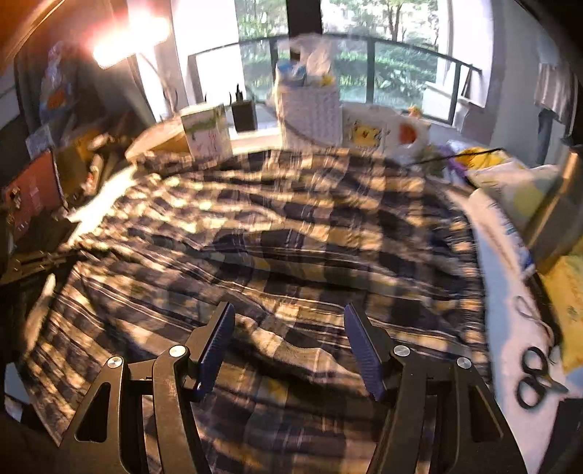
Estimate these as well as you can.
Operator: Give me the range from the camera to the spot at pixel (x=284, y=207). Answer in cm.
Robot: 22.2
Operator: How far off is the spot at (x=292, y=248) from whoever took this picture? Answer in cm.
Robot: 17.8
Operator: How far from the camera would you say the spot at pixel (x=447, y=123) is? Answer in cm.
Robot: 137.2
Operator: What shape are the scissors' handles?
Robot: Rounded loops
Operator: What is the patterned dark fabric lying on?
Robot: The patterned dark fabric is lying on a white table.
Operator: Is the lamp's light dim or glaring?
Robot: Bright and glaring
